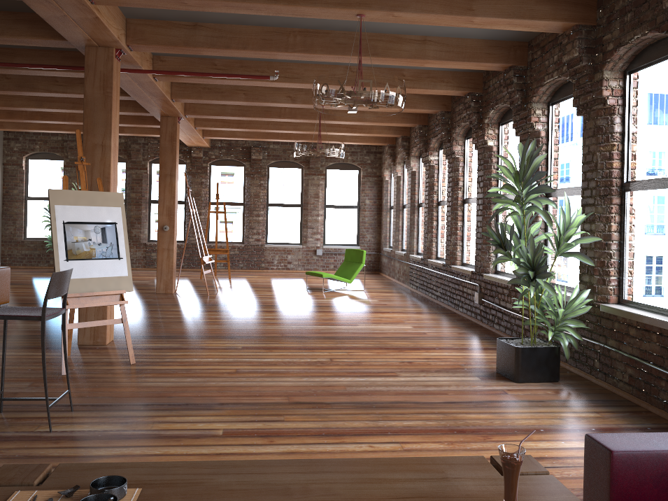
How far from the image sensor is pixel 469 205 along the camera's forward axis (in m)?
9.41

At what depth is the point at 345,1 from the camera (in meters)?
5.10

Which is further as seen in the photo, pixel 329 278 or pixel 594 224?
pixel 329 278

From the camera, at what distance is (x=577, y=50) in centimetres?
534

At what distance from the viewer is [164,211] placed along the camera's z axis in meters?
10.8

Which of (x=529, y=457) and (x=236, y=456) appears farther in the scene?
(x=236, y=456)

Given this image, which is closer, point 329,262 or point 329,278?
point 329,278

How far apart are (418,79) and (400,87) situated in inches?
129

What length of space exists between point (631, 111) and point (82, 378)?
5.12 metres

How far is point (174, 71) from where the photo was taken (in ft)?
23.6

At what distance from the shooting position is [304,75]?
7993 mm

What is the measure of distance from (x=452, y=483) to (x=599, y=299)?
13.1ft

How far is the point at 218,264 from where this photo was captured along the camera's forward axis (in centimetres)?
1569

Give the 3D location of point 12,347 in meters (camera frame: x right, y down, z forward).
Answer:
(-3.21, 0.97, 6.28)

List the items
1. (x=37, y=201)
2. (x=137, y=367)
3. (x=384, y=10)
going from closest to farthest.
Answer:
(x=384, y=10) → (x=137, y=367) → (x=37, y=201)

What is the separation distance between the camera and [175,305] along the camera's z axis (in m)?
9.47

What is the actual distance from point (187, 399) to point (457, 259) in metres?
5.98

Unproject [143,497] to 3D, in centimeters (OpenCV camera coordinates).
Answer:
(-54, 70, 180)

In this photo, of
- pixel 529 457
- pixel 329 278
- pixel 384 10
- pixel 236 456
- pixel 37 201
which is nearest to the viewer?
pixel 529 457

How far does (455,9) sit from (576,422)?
342 centimetres

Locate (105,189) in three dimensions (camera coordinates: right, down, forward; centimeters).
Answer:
(-236, -63, 640)

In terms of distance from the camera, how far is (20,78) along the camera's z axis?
902cm

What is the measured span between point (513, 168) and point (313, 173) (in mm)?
10830
